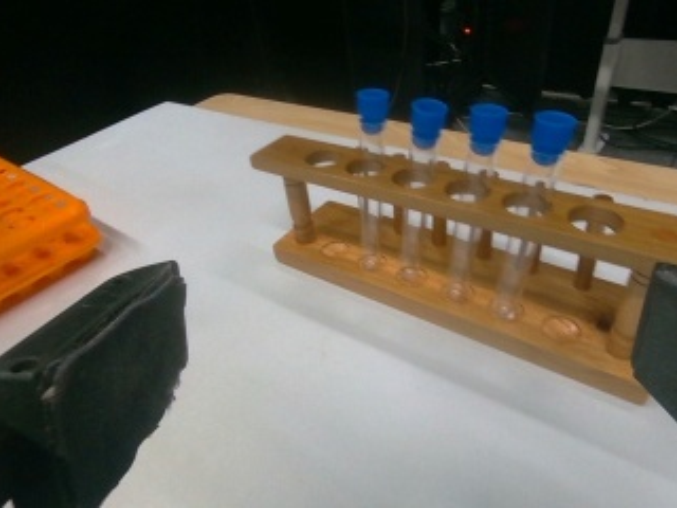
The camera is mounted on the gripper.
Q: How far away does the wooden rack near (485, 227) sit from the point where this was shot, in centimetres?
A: 21.3 centimetres from the camera.
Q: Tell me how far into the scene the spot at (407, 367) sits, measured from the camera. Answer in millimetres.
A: 251 millimetres or so.
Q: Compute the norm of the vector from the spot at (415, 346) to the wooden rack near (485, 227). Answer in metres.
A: ~0.085 metres
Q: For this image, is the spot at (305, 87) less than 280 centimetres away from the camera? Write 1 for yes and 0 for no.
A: 1
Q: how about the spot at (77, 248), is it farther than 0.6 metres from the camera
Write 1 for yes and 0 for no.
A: 0
